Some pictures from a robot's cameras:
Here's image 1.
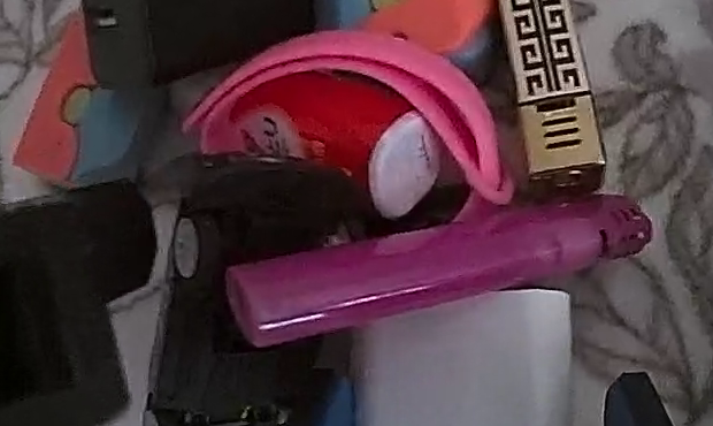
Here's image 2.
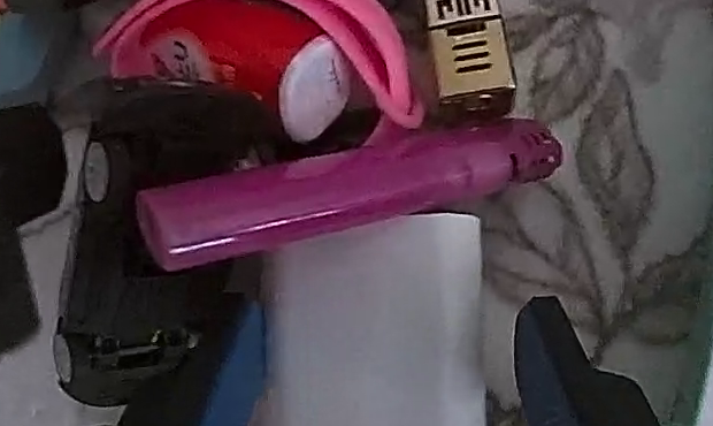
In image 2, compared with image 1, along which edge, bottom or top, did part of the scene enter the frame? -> Bottom.
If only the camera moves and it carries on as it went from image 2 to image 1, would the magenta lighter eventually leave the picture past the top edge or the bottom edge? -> The bottom edge.
